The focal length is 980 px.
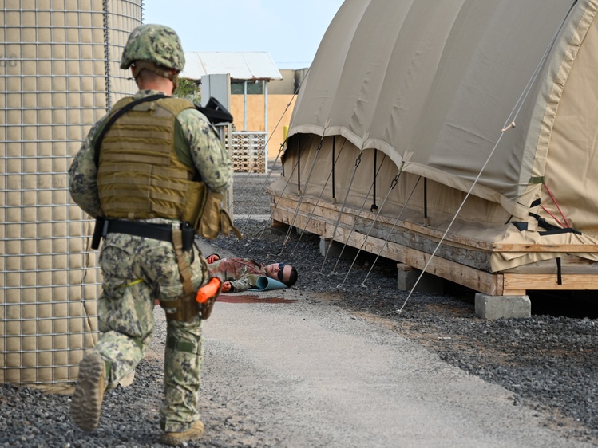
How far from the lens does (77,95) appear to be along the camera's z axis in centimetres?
538

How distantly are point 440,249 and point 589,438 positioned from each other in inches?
177

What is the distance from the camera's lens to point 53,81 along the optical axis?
532 centimetres

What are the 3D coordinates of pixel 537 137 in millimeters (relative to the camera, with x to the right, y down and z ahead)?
(1932, -701, 8037)

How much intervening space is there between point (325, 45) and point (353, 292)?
18.7ft

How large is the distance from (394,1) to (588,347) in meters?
6.53

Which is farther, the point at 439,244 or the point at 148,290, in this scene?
the point at 439,244

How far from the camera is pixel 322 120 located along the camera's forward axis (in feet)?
44.0

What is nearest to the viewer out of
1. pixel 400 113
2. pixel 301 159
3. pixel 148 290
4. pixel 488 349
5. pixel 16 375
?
pixel 148 290

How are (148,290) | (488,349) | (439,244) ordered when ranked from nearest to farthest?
(148,290), (488,349), (439,244)

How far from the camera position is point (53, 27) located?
531 cm

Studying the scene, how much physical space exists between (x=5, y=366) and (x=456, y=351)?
10.6ft

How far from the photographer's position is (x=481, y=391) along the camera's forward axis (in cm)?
589

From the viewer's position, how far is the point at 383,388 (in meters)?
5.94

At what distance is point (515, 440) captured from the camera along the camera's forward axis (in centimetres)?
489

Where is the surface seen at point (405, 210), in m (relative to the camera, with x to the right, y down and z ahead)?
(1.15, -0.14, 10.64)

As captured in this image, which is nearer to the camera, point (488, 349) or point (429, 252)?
point (488, 349)

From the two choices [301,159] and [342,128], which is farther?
[301,159]

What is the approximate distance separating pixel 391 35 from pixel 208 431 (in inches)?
319

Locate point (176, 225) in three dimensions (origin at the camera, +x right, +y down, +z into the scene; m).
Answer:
(-0.53, 0.01, 4.25)

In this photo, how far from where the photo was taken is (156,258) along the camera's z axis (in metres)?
4.19

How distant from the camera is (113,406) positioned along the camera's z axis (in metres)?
5.20

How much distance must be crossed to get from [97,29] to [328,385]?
2.51m
